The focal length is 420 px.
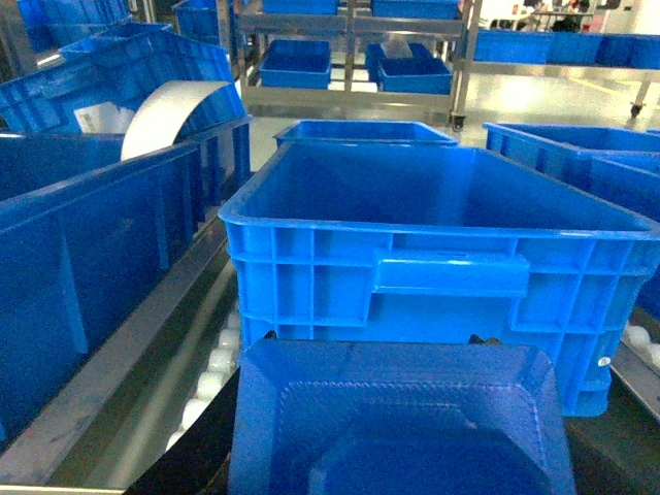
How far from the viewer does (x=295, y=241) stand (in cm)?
27.9

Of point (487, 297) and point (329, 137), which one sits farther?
point (329, 137)

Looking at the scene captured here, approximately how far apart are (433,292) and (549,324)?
0.102 metres

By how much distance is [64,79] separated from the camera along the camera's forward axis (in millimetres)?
644

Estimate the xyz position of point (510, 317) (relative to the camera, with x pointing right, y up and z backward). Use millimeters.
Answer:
(125, -43, -302)

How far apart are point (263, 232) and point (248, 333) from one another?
0.087m

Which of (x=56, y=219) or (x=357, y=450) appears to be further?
(x=56, y=219)

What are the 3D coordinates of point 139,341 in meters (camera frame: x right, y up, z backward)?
(-0.185, -0.078, -0.386)

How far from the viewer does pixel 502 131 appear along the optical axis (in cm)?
94.7

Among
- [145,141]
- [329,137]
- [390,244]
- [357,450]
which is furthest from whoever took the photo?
[329,137]

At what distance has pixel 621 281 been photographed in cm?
29.6

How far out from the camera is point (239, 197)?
1.055 feet

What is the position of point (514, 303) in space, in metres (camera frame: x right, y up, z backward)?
(0.125, -0.033, -0.296)

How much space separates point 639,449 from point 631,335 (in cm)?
18.8

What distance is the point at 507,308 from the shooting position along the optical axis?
0.990 ft

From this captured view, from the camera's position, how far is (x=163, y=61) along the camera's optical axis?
0.655 metres

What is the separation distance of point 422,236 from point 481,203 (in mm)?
394

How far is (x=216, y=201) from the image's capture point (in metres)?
0.807

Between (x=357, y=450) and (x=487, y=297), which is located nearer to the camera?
(x=357, y=450)

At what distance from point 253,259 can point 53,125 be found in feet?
1.981

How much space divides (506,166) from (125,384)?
502mm

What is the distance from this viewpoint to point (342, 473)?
62 millimetres

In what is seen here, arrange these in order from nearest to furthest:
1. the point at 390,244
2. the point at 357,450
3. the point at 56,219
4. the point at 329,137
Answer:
the point at 357,450 < the point at 390,244 < the point at 56,219 < the point at 329,137
